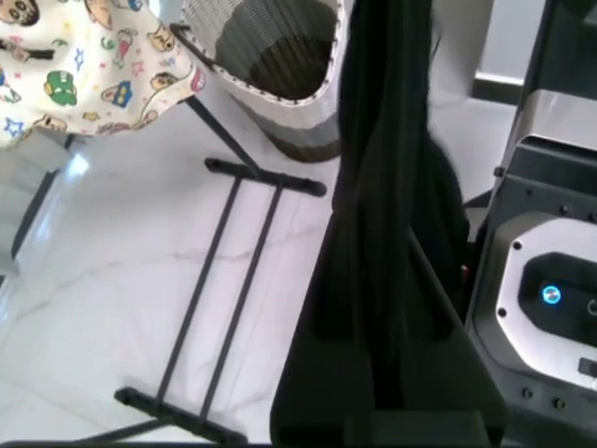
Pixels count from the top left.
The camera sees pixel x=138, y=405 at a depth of 45 in.
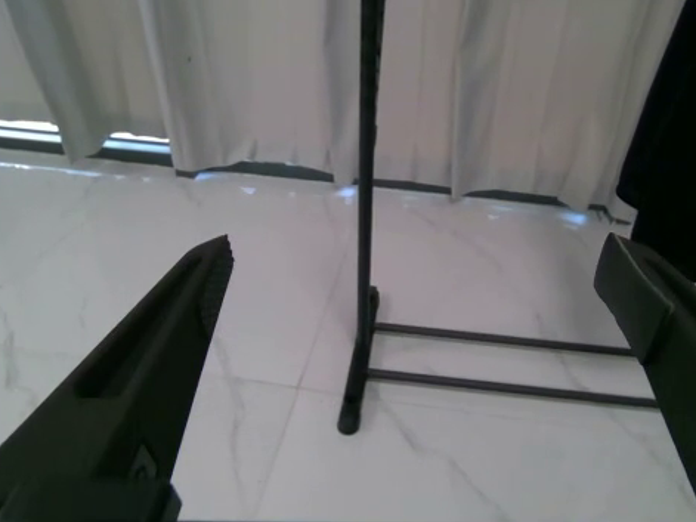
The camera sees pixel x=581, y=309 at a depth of 47 in.
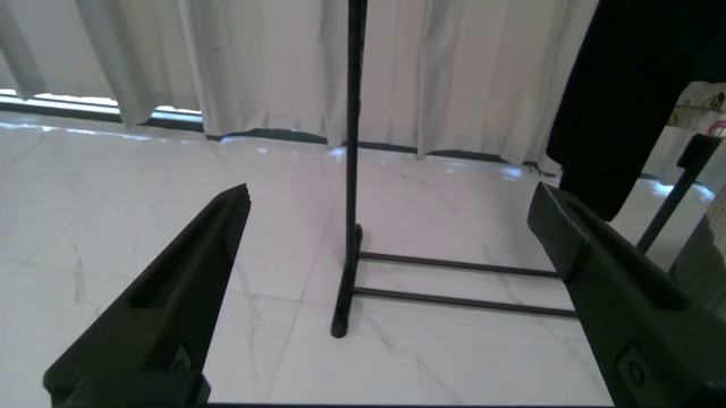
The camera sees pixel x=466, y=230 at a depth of 50 in.
